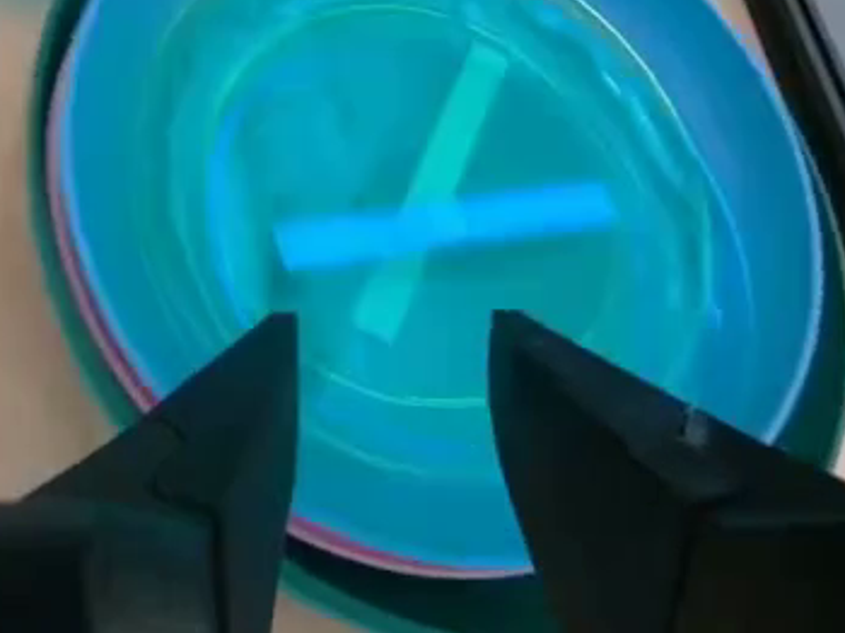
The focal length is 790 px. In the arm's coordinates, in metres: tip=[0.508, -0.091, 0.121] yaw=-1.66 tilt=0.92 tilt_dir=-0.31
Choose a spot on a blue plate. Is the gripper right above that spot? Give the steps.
Blue plate: at (426, 119)
Spot straight below the gripper: (229, 497)
Error right in the image ≈ 0.039 m
Error up in the image ≈ 0.092 m
Image right, in the arm's axes = (cos(yaw), sin(yaw)) = (cos(-1.66), sin(-1.66)) = (-0.089, -0.996)
Image up, in the arm's axes = (-sin(yaw), cos(yaw)) = (0.996, -0.089)
Move = error right × image right + error up × image up = 0.039 × (-0.089, -0.996) + 0.092 × (0.996, -0.089) = (0.088, -0.047) m
Target = tip + move = (0.508, -0.091) + (0.088, -0.047) = (0.596, -0.138) m
Distance to move = √(0.088² + (-0.047)²) = 0.100 m
Lined up (within 0.02 m)? 0.100 ≥ 0.02, so no
